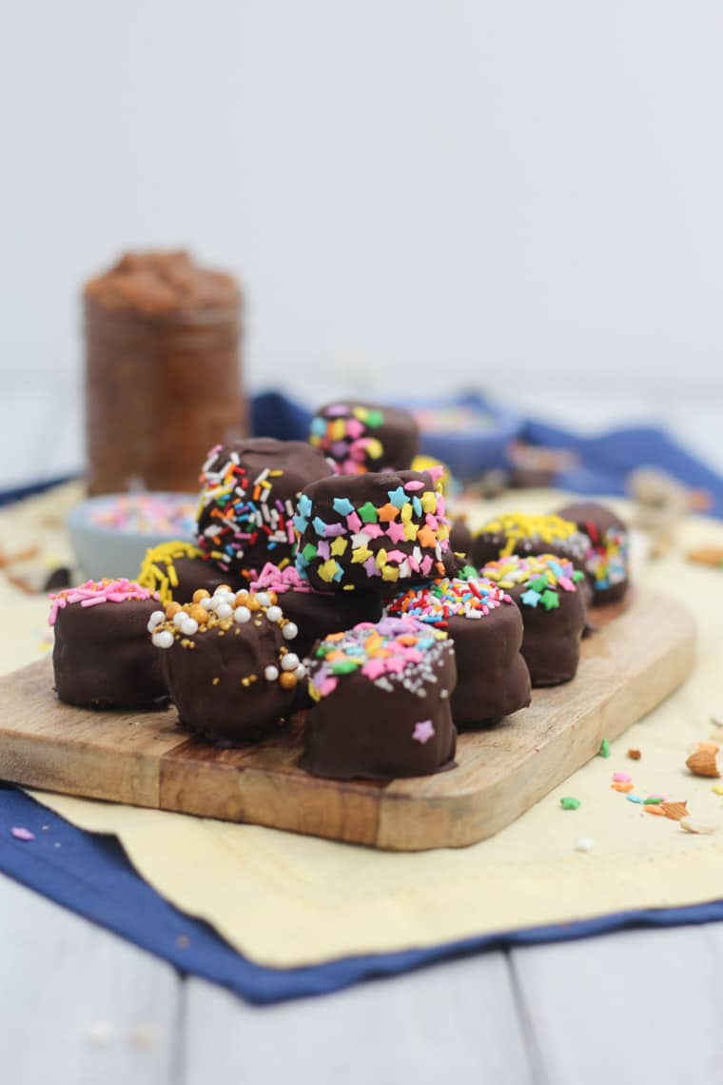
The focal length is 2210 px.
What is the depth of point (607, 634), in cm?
70.5
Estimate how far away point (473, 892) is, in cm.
55.8
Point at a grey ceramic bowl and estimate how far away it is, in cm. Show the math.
Location: (128, 536)
Endpoints: (72, 548), (195, 506)
Span in the image = sqrt((195 - 72)^2 + (548 - 506)^2) = 130 px
Real span ≈ 4.6 cm
Depth = focal length * real span / span in the image = 2210 * 4.6 / 130 = 78.2 cm
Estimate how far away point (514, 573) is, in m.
0.651
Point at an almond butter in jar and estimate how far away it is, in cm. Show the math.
Location: (160, 371)
Endpoints: (146, 488), (172, 254)
Span in the image = sqrt((172 - 146)^2 + (488 - 254)^2) = 235 px
Real span ≈ 9.9 cm
Depth = focal length * real span / span in the image = 2210 * 9.9 / 235 = 93.1 cm
